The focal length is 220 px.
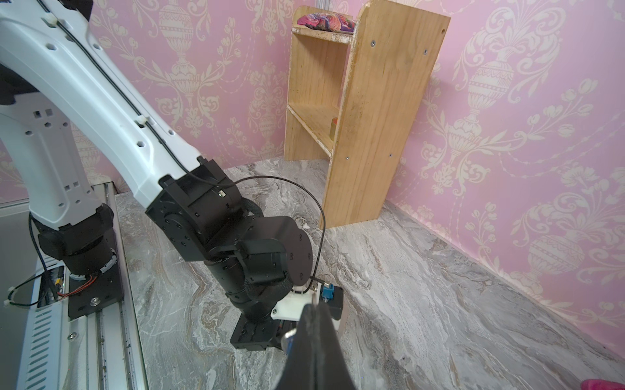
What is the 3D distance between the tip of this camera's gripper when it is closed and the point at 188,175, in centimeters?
19.9

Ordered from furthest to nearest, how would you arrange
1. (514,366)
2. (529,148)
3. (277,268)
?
(529,148)
(514,366)
(277,268)

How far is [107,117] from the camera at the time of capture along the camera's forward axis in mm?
200

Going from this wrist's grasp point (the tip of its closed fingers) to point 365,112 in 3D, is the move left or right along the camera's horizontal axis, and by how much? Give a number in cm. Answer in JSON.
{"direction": "right", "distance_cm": 11.0}

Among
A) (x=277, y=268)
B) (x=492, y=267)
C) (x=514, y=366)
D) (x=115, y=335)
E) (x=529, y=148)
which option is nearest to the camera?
(x=277, y=268)

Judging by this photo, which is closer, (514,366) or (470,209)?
(514,366)

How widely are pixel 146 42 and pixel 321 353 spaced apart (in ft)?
2.55

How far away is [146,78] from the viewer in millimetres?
597

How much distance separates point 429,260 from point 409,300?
0.485ft

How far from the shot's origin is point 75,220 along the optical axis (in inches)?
13.64

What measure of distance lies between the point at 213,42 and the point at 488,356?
38.33 inches

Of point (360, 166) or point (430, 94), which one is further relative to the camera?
point (430, 94)

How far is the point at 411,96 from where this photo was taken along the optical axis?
0.48 m

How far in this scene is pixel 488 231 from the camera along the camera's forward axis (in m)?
0.58

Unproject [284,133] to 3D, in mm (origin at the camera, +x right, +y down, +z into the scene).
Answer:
(-133, -234, 973)

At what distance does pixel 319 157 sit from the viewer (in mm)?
958

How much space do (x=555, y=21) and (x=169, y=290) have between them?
876mm

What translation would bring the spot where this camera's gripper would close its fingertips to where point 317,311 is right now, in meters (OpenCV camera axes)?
(0.002, -0.004, -0.005)

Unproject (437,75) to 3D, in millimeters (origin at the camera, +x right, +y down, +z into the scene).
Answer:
(329, -286, 584)

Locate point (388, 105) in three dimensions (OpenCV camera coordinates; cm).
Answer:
(16.1, -17.0, 47.4)

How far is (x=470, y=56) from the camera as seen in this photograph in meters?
0.52

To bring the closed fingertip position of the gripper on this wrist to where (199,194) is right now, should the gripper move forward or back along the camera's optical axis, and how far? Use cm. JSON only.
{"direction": "forward", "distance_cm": 13.3}

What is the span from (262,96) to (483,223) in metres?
0.81

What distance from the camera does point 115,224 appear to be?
53.2 centimetres

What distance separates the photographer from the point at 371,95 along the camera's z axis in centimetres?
44.6

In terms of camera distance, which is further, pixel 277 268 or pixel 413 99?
pixel 413 99

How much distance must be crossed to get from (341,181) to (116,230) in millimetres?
547
